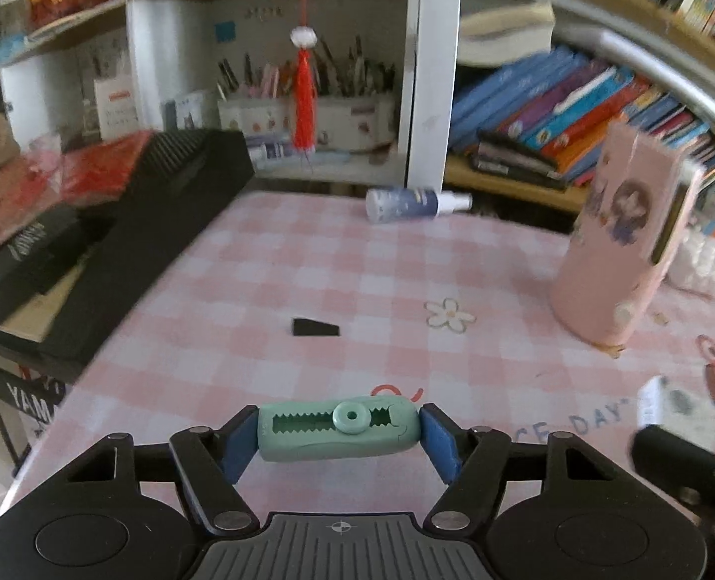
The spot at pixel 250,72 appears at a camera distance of 52.5 centimetres.
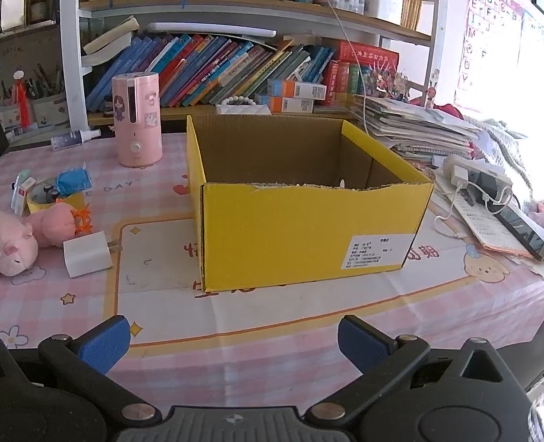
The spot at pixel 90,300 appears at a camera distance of 27.3 centimetres.
